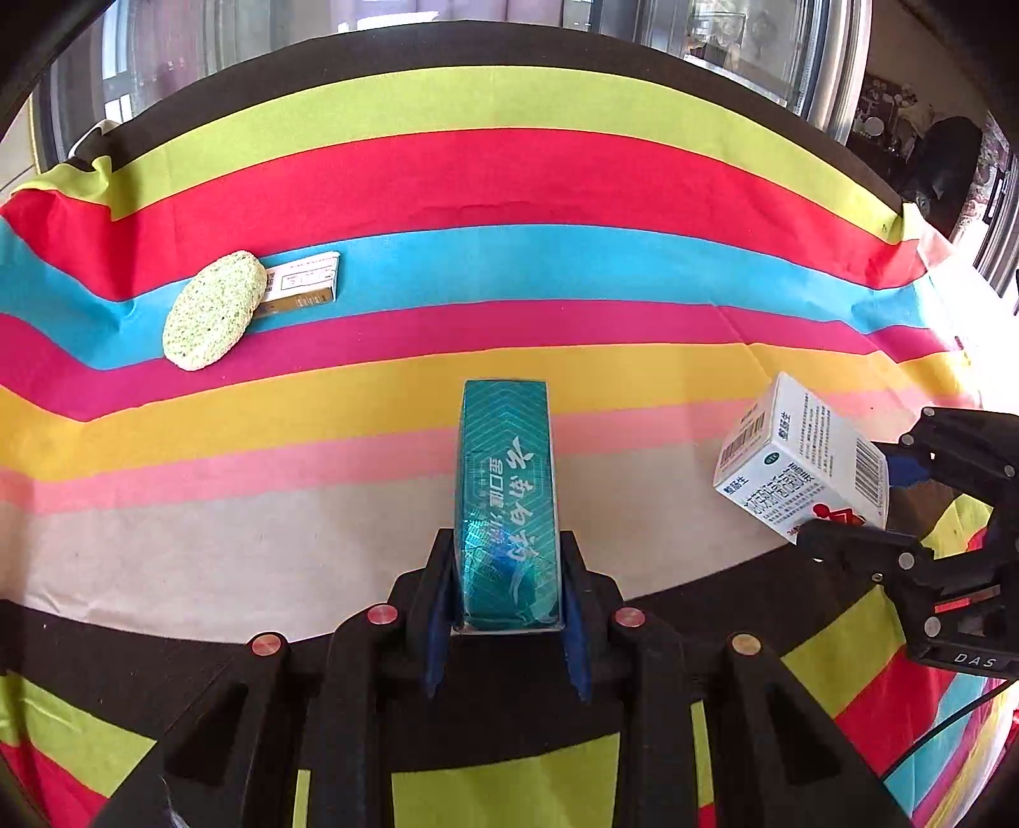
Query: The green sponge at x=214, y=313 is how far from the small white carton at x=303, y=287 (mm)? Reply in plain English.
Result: 57 millimeters
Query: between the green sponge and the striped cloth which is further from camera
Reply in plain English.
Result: The striped cloth, I'd say.
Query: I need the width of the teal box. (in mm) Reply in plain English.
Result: 25 millimeters wide.
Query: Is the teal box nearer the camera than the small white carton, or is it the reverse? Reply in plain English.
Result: The teal box is closer.
